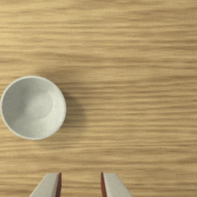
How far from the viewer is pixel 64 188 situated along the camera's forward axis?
414 millimetres

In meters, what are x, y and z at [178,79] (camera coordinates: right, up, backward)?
(0.130, 0.032, -0.385)

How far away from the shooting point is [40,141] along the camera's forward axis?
15.45 inches

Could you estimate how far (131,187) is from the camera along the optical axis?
1.384 feet

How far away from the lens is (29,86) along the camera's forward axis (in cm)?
36.4

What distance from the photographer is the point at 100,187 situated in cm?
41.8

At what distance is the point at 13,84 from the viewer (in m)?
0.34

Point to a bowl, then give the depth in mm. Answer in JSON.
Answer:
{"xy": [32, 107], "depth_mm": 375}

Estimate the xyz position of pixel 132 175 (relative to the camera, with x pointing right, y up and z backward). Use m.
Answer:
(0.059, -0.134, -0.417)

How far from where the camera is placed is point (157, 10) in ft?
1.18

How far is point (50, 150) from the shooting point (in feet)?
1.30
